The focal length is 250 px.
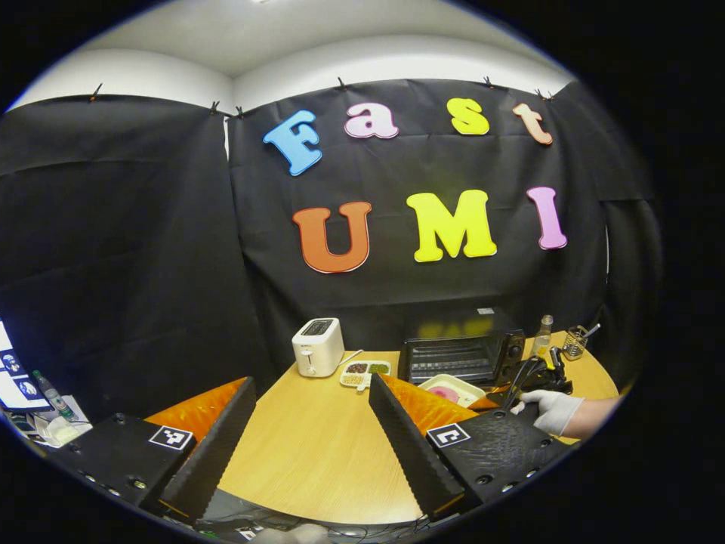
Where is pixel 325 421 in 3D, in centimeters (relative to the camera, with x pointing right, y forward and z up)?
(-6.7, 46.6, -40.3)

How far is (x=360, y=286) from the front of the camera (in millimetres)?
904

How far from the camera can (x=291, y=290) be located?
3.067ft

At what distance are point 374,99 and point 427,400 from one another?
3.795 feet

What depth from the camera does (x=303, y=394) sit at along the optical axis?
588 millimetres

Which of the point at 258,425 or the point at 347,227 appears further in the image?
the point at 347,227

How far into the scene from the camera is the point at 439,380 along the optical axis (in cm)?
53.6

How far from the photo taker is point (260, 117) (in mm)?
844

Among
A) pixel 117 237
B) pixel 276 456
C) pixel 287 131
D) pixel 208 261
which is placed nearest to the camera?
pixel 276 456

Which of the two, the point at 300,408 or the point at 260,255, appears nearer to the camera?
the point at 300,408

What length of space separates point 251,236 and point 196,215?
255 mm

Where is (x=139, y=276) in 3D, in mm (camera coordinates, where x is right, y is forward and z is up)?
(-677, 507, -13)

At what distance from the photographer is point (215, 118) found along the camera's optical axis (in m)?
0.745

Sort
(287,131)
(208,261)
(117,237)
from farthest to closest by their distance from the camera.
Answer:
(287,131) > (208,261) > (117,237)

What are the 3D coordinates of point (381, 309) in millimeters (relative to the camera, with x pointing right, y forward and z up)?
(73, 899, -158)

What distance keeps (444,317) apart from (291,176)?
2.693 feet

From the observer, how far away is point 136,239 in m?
0.498

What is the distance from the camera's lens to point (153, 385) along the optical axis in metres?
0.479

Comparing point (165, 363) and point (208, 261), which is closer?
point (165, 363)

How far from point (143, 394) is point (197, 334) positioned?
13.32 inches

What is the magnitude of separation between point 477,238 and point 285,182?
0.802 m

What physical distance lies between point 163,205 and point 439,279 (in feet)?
3.378

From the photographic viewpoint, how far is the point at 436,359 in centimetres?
64.6
